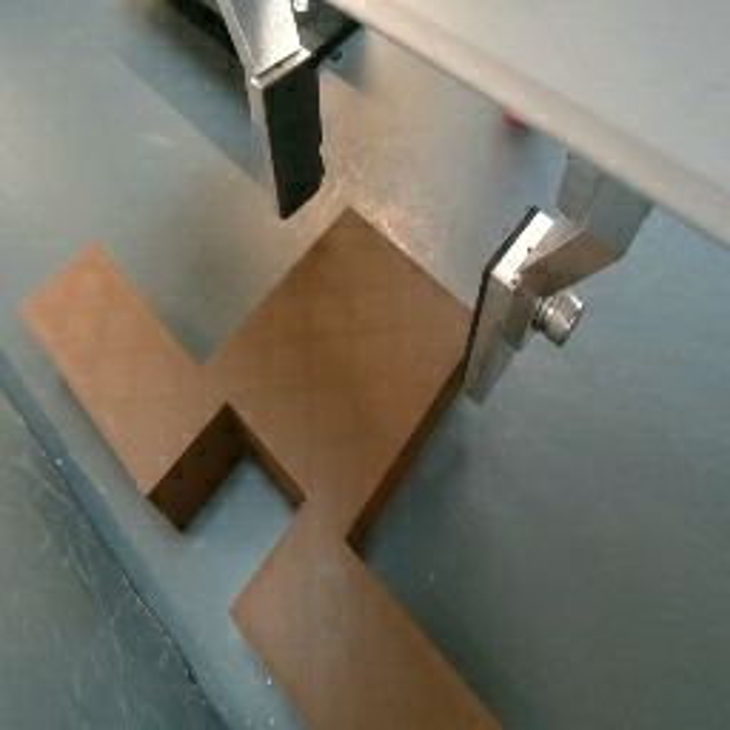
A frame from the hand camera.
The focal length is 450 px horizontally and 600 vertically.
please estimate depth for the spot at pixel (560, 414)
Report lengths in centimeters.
16.6 centimeters
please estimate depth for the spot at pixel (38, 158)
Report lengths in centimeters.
21.8 centimeters
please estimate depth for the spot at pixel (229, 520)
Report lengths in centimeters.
15.1 centimeters
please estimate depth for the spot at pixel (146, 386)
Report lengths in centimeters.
13.6 centimeters
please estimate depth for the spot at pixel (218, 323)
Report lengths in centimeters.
18.1 centimeters
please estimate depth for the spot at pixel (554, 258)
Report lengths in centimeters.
10.2 centimeters
